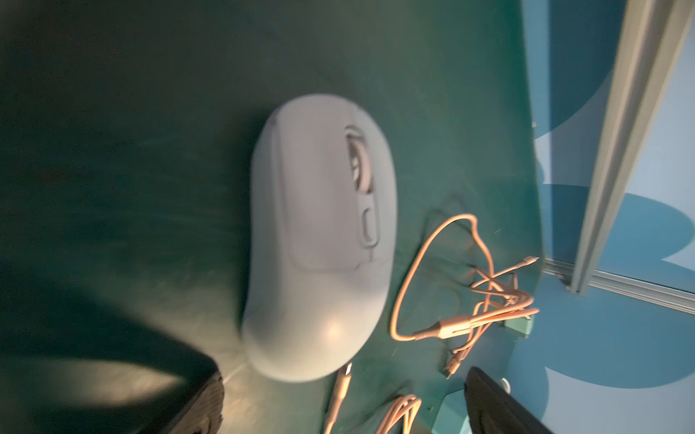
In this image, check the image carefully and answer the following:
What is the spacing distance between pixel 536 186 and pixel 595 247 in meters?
0.161

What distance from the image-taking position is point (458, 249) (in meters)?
0.229

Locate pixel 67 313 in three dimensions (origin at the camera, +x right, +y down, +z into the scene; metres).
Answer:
(-0.073, 0.019, 0.064)

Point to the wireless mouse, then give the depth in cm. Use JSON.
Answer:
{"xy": [319, 241], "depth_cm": 8.0}

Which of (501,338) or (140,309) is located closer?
(140,309)

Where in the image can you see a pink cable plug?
(344, 377)

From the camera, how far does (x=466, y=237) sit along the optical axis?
236 millimetres

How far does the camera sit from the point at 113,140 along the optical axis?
0.062 metres

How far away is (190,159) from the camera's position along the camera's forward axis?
0.243ft

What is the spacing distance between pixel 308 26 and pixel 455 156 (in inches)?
5.44

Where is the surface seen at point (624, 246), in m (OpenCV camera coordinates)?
(0.543, 0.018, 0.467)

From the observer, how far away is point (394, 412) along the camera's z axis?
20.0cm

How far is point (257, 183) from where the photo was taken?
85mm

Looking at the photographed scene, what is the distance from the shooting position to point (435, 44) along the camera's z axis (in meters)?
0.138

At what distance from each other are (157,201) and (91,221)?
1.5 cm

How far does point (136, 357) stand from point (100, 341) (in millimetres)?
11

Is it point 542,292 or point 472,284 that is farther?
point 542,292

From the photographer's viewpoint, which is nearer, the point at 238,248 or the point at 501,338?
the point at 238,248

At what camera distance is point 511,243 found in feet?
1.173
